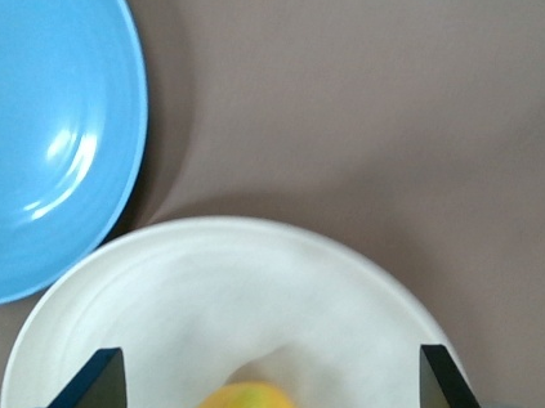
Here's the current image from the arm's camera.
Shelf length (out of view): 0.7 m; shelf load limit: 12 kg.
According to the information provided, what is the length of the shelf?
The stated length of the shelf is 0.7 m.

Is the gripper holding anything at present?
No, the gripper's jaws are apart and nothing appears to be held between them.

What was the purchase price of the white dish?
The purchase price of the white dish cannot be determined from the photo.

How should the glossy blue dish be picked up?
It should be grasped gently but securely by its rim, as its smooth surface may be slippery.

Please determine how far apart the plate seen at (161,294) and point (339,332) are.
3.5 inches

